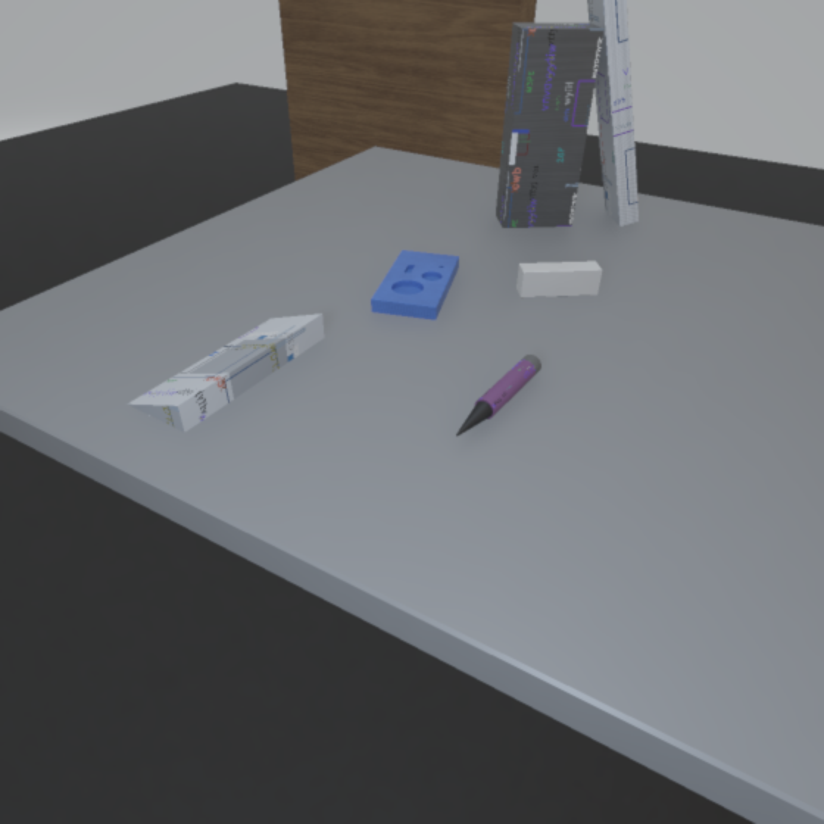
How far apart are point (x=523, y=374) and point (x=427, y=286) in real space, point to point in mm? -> Around 160 mm.
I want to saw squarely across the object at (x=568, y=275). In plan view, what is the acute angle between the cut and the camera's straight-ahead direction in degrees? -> Around 5°.
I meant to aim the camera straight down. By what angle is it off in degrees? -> Around 53°.
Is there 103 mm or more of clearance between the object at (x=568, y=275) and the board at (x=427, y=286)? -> No.
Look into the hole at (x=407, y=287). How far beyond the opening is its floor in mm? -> Around 6 mm.
